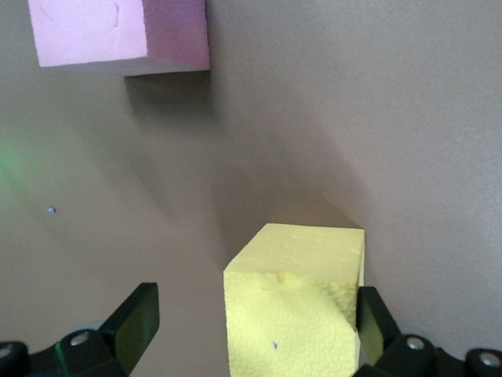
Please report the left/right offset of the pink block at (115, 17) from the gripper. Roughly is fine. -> Just about 0.06 metres left.
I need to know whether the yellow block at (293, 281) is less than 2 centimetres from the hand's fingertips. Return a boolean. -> false
